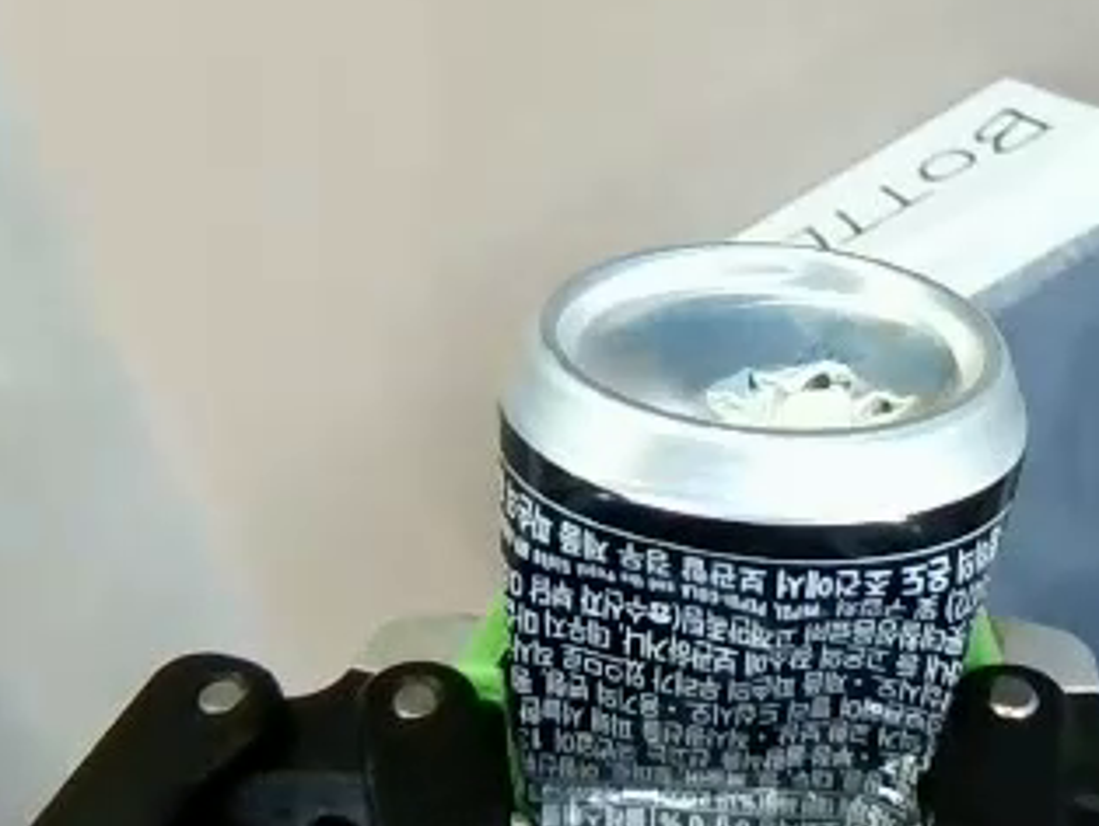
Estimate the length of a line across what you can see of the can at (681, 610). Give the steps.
Physical size ≈ 4.0 cm
Edges: (509, 610), (978, 610)
Size in pixels = 978 - 509 = 469 px
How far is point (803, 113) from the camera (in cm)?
45.8
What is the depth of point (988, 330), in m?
0.114
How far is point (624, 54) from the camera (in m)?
0.459
